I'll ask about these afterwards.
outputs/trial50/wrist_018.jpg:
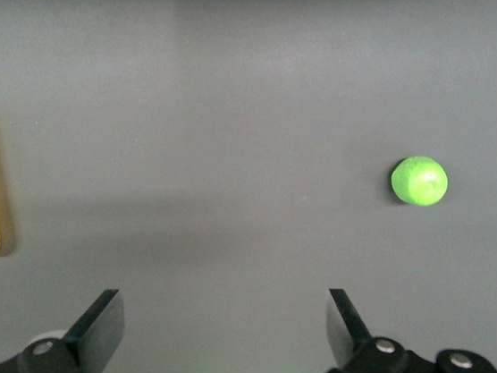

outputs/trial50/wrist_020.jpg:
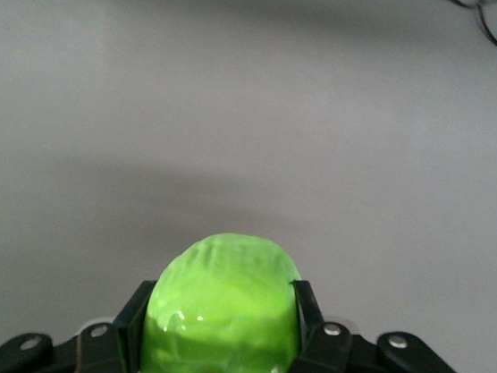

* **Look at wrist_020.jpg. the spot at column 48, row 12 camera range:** 43.2cm
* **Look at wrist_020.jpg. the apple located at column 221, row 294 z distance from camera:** 12.5cm
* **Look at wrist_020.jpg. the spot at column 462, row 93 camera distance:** 42.8cm
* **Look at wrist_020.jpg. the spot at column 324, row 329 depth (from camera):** 11.6cm
